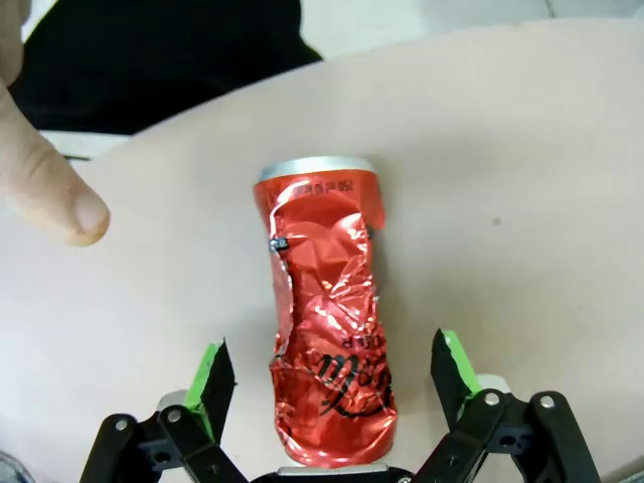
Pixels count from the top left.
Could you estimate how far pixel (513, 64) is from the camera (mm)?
142
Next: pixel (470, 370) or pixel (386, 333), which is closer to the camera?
pixel (470, 370)
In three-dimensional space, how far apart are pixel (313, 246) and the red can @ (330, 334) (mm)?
33
